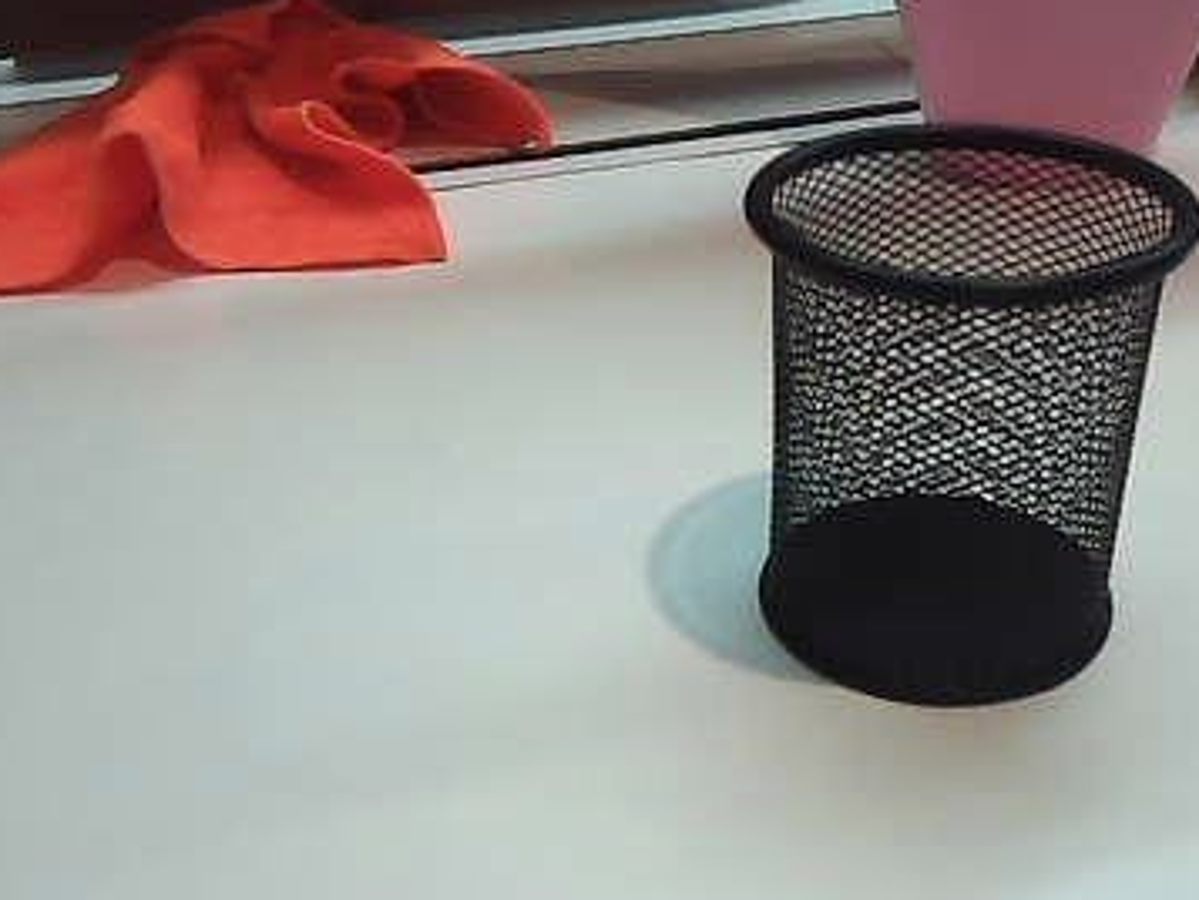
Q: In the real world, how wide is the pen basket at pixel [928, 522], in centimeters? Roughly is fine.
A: My estimate is 7 centimeters.
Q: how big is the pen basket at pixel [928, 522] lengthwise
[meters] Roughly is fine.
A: About 0.12 meters.
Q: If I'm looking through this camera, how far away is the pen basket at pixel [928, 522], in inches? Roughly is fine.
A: About 12 inches from the camera.
